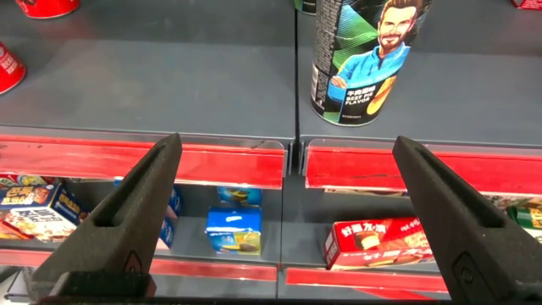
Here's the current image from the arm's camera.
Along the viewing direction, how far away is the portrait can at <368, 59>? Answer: 19.4 cm
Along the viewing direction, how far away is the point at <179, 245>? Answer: 54.9 cm
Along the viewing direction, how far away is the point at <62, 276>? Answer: 6.1 cm
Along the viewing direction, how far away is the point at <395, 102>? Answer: 26.1 cm
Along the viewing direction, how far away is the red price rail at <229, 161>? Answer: 24.5 cm
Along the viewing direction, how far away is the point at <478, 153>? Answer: 23.4 cm
